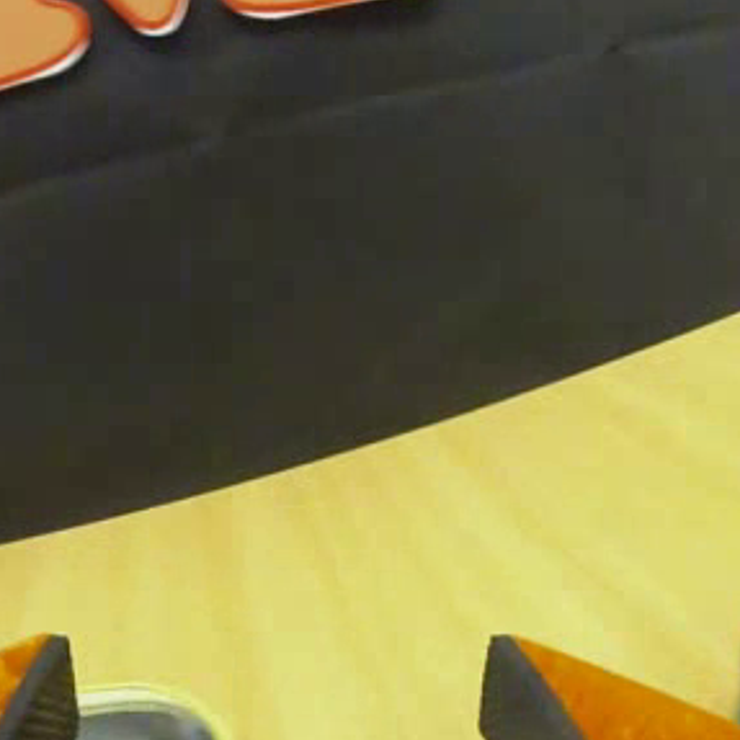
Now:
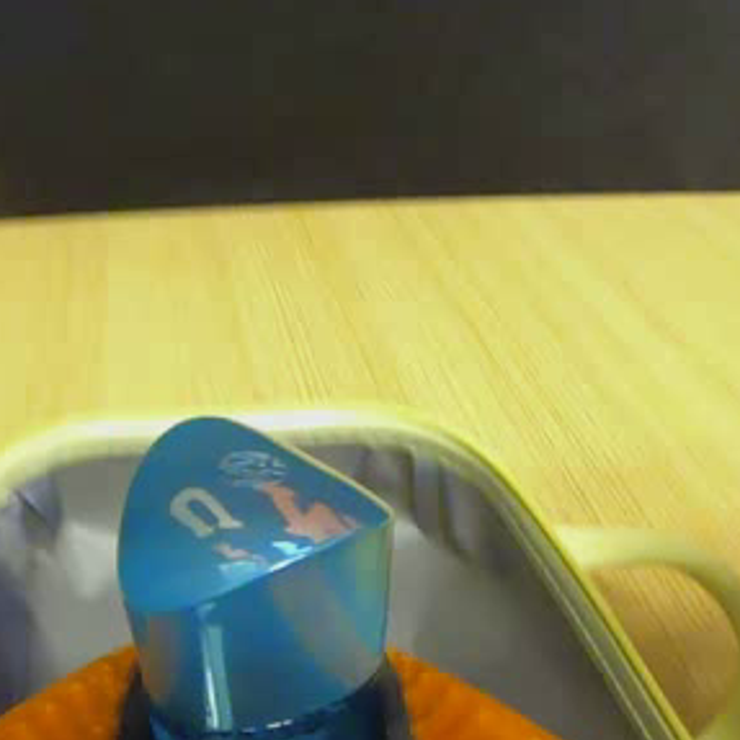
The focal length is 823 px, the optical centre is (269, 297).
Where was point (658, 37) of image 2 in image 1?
[474, 232]
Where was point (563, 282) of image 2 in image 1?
[440, 507]
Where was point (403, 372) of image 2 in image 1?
[262, 637]
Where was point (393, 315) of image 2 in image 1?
[266, 581]
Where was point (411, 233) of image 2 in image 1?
[303, 491]
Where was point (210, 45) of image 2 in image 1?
[50, 374]
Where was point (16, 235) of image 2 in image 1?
out of view
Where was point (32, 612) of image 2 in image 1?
out of view
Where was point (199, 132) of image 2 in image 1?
[78, 448]
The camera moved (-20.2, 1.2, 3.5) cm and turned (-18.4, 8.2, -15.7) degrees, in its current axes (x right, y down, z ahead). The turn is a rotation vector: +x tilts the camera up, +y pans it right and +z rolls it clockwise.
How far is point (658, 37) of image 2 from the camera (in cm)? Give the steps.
In image 1: (474, 232)
Lens distortion: too large to triangulate
Estimated depth ~ 58.4 cm
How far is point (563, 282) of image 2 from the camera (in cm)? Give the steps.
In image 1: (440, 507)
Lens distortion: too large to triangulate
Estimated depth ~ 57.9 cm
